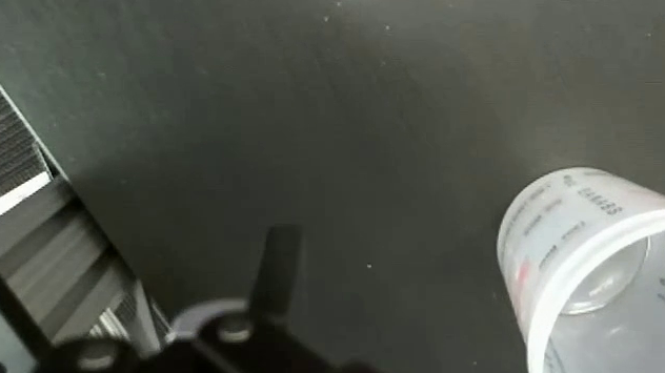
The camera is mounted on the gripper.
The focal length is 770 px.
1. Please tell me the depth of the black table @ column 369, row 49 as seen from the camera.
about 30.9 cm
2. Could you check if the spot at pixel column 228, row 365 is closer to the camera than 6 cm? Return a boolean.
false
3. How do the cup @ column 626, row 313 and the spot at pixel column 562, row 276 compare, which is closer to the camera?
the spot at pixel column 562, row 276
4. How far away does the spot at pixel column 330, row 22 sit from the point where this was shot?
about 30.5 cm
5. Let me know the depth of the spot at pixel column 489, row 90.
about 31.4 cm
